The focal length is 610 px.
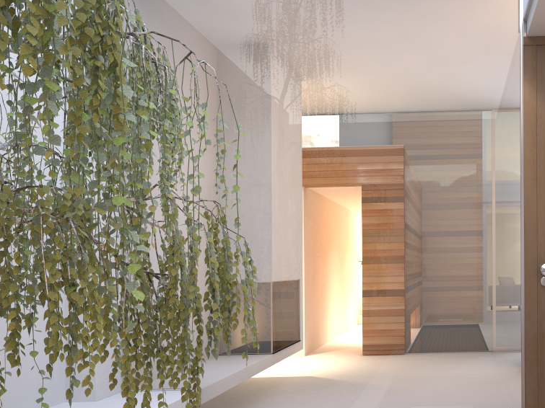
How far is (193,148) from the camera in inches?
168

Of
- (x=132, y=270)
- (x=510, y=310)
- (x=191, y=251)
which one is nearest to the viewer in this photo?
(x=132, y=270)

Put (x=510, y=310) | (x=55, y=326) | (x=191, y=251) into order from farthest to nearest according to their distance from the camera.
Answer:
1. (x=510, y=310)
2. (x=191, y=251)
3. (x=55, y=326)

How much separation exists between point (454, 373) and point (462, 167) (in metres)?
1.32

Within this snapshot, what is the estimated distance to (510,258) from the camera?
361cm

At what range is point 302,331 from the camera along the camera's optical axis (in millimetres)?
3951

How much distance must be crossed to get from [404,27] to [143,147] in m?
2.53

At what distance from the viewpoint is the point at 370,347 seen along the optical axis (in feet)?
12.5

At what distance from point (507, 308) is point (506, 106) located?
4.26 feet

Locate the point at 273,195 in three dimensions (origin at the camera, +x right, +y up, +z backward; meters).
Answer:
(0.01, 0.05, -4.09)

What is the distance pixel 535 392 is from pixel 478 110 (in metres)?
1.85

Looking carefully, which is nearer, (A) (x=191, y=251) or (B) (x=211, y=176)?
(A) (x=191, y=251)

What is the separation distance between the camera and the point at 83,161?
5.94ft

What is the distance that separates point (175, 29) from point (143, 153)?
273 cm

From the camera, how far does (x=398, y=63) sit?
395cm

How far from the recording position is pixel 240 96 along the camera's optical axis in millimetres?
4221

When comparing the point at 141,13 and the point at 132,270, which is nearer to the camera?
the point at 132,270

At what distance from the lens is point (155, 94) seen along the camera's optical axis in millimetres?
2677

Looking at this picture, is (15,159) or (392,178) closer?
(15,159)

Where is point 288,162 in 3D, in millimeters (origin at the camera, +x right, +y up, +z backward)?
(97, 266, -4088)

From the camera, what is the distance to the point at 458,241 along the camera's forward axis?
372cm

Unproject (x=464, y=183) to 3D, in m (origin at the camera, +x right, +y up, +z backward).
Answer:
(1.18, 0.15, -3.75)

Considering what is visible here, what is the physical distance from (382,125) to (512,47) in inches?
37.8
